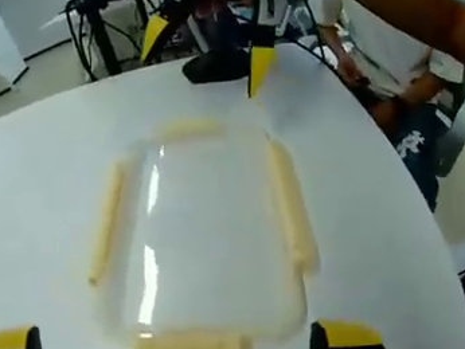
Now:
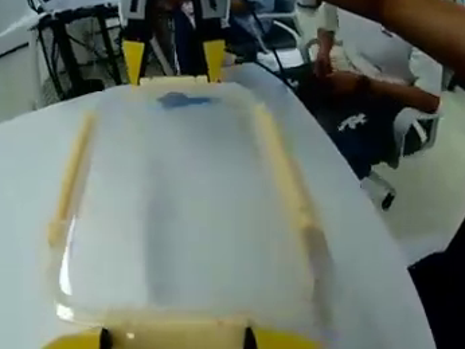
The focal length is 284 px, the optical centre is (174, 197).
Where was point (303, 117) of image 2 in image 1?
[339, 94]
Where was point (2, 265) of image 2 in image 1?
[10, 236]
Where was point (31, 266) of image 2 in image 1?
[37, 238]
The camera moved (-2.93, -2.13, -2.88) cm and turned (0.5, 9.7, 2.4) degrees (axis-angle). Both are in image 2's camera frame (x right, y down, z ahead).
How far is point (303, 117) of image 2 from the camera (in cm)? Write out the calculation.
Match in image 1: (339, 94)
Lens distortion: too large to triangulate
Estimated depth ≈ 34.5 cm
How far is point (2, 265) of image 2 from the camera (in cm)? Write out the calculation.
Match in image 1: (10, 236)
Lens distortion: too large to triangulate
Estimated depth ≈ 26.8 cm
